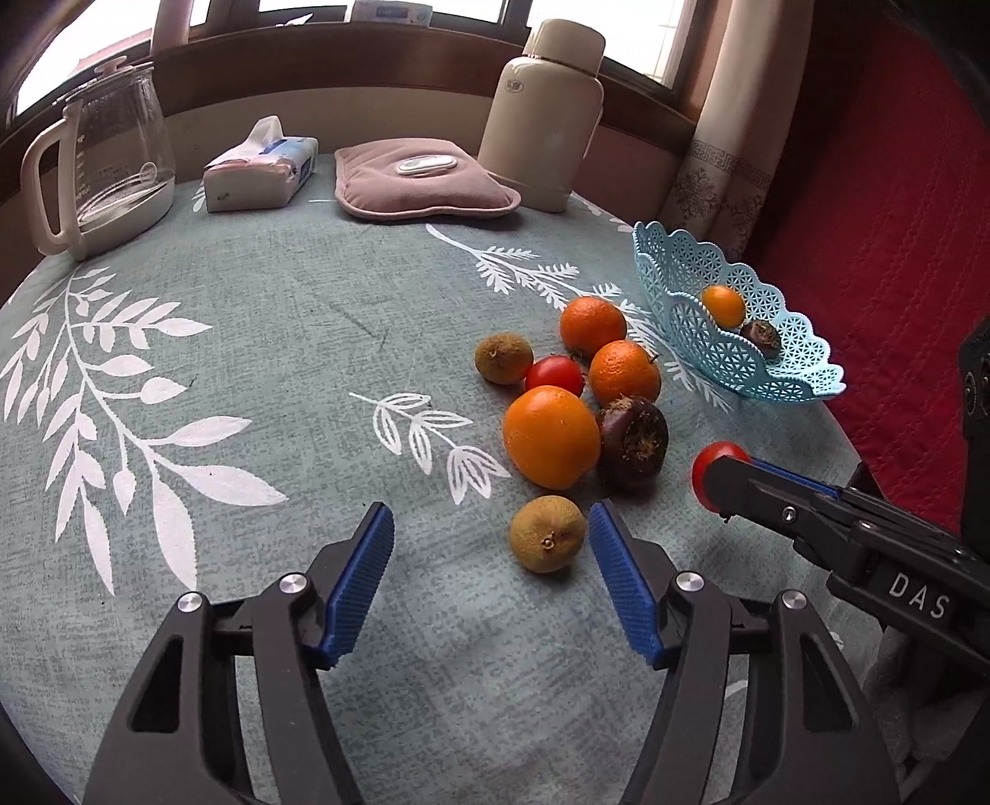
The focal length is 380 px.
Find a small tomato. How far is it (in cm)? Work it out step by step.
Location: (555, 374)
Opposite edges: (530, 370), (584, 378)
Size in pixels = sqrt((584 - 530)^2 + (378 - 370)^2) = 55 px
Physical size: about 2.7 cm
Depth = focal length * physical size / size in pixels = 380 * 2.7 / 55 = 18.7 cm
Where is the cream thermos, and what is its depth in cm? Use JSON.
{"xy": [541, 117], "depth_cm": 32.0}
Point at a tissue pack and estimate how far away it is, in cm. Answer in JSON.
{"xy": [260, 165], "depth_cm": 24.6}
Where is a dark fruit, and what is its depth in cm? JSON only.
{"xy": [632, 443], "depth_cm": 15.6}
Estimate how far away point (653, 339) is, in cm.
25.7
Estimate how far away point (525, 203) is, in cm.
39.2
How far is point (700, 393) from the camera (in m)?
0.229
